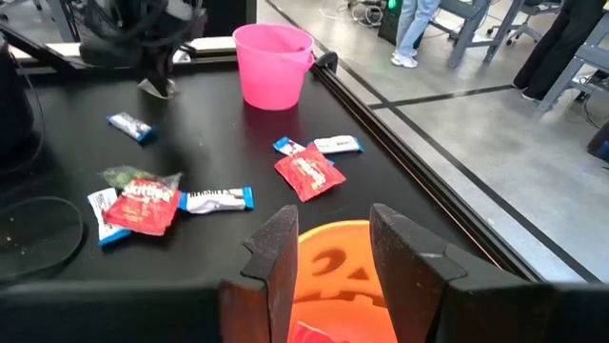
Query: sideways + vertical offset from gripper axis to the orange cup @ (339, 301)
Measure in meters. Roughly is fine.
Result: right by 0.02, down by 0.16
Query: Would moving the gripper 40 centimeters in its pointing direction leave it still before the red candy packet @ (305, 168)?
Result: No.
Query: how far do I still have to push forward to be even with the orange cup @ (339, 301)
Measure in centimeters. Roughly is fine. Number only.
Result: 13
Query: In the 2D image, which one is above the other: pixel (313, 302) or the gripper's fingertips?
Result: The gripper's fingertips.
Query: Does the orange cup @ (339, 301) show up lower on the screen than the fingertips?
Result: Yes.
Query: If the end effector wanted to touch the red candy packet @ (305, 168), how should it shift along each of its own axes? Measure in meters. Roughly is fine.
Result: left by 0.01, down by 0.11, forward by 0.33
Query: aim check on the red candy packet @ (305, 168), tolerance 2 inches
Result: No.
